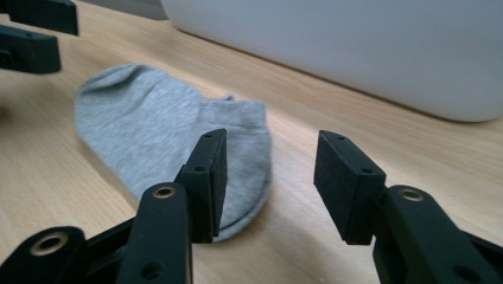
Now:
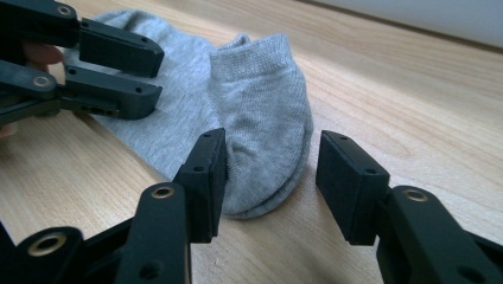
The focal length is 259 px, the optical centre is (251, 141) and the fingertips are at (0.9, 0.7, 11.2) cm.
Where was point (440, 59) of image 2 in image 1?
[380, 119]
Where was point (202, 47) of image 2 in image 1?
[192, 95]
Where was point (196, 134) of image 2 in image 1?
[176, 166]
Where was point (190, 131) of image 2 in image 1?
[170, 164]
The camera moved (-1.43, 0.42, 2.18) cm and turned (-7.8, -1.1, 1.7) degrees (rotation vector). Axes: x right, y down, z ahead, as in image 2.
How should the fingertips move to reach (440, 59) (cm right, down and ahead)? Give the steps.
Match in image 1: (380, 119)
Lens distortion: small
Corrected for the turn = (380, 119) rotated by (7.8, 1.1, -1.7) degrees = (388, 78)
Shift in x = 388 - 440 = -52 px
Pixels from centre = 388 - 251 = 137 px
Depth = (focal length * move right - pixels from centre * move ahead) / shift = (259 * (-1.43) - 137 * 2.18) / (-52) = (-370.37 - 298.66) / (-52) = -669.03 / (-52) = 12.9 cm
Right of the camera ~ 9.6 cm
Down from the camera ~ -4.2 cm
From the fingertips = (right, down, depth) - fingertips = (9.6, -4.2, 12.9) - (0.9, 0.7, 11.2) = (8.7, -4.9, 1.7) cm
Would the fingertips close on that exact spot? no
